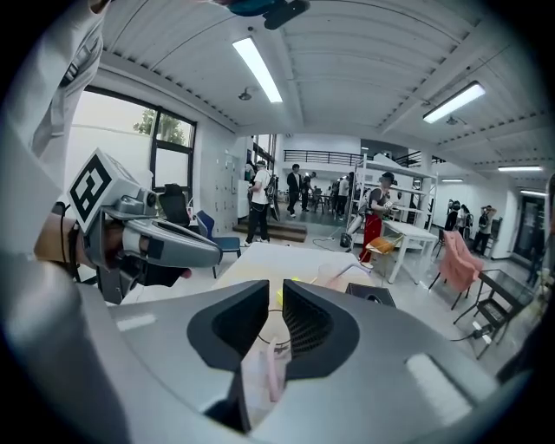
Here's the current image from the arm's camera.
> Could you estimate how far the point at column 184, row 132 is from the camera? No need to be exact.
218 cm
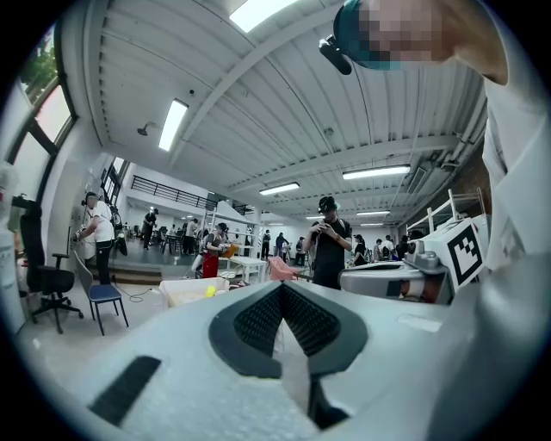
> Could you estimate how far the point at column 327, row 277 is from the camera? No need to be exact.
119 cm
